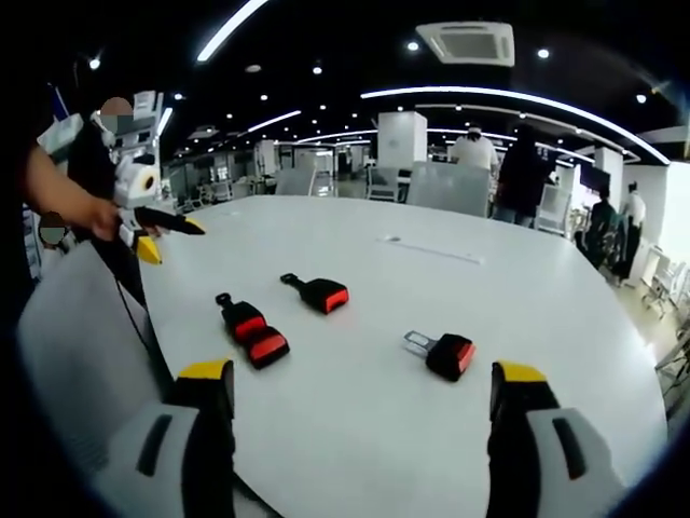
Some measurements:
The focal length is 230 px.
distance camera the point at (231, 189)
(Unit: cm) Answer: 504.2 centimeters
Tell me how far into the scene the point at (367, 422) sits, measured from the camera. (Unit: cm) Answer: 17.5 centimeters
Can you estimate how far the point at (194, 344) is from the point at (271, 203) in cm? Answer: 126.2 centimeters
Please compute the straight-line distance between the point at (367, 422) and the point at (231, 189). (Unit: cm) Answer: 617.3 centimeters
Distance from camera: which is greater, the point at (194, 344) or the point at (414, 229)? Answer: The point at (414, 229)
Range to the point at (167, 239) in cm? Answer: 76.4 centimeters
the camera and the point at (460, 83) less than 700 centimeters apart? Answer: Yes
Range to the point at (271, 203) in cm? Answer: 136.6 centimeters
